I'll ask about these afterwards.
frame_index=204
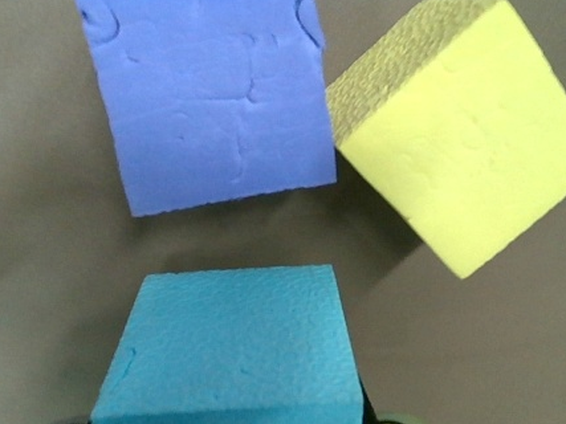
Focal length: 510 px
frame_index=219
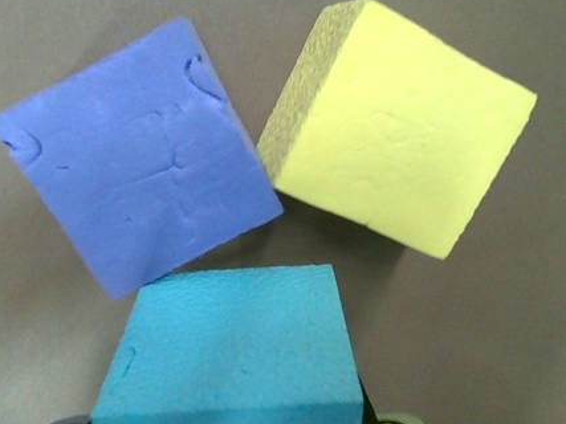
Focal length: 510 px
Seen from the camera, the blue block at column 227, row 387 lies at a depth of 4.5 inches.
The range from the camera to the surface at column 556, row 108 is 8.4 inches.
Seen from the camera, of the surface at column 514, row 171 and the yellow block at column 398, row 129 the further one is the surface at column 514, row 171.
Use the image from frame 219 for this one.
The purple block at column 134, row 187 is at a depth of 5.6 inches.
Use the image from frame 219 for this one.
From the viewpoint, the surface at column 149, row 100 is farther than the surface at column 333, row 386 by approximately 0.8 inches.
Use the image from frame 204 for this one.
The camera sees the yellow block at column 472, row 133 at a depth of 5.7 inches.
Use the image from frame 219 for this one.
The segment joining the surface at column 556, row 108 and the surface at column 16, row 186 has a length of 8.7 inches.
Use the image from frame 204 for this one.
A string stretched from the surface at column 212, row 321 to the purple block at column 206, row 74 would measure 2.5 inches.
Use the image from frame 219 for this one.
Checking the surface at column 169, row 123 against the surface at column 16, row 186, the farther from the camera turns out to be the surface at column 16, row 186.
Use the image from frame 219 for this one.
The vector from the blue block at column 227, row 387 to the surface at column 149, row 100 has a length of 3.0 inches.
